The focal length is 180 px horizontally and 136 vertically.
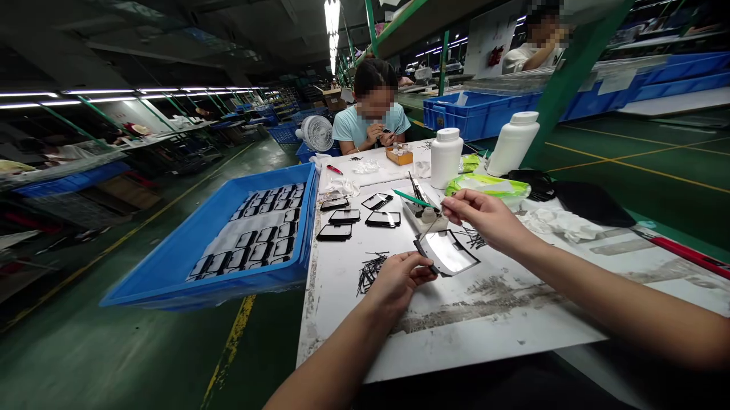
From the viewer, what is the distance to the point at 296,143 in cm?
342.3

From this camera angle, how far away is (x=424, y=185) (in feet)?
1.77

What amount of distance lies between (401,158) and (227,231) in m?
0.76

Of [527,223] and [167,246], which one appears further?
[167,246]

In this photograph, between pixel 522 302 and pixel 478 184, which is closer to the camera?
pixel 522 302

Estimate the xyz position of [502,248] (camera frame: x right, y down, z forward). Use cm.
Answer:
(15.5, 6.9, 21.6)

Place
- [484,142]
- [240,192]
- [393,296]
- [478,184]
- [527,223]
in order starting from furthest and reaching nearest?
[240,192] → [484,142] → [478,184] → [527,223] → [393,296]

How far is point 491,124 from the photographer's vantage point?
0.71 meters

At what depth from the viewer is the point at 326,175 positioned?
2.324 ft

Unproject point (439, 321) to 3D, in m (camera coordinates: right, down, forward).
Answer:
(0.094, 0.214, 0.251)

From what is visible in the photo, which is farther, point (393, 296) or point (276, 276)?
point (276, 276)

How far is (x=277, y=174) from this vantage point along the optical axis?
35.40 inches

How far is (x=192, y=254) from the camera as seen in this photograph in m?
0.61

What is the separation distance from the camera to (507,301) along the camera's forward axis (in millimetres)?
258

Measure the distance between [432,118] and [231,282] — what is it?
1154mm

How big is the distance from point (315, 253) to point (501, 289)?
340 millimetres

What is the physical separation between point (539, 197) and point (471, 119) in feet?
1.59

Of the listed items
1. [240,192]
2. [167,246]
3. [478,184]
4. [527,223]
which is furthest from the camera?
[240,192]

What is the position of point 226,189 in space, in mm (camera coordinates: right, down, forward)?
(-664, -94, 827)

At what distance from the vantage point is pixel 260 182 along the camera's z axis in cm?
91.7

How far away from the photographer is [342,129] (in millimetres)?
923

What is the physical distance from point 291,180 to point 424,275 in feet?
2.93

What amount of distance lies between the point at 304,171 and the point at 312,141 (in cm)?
51.6
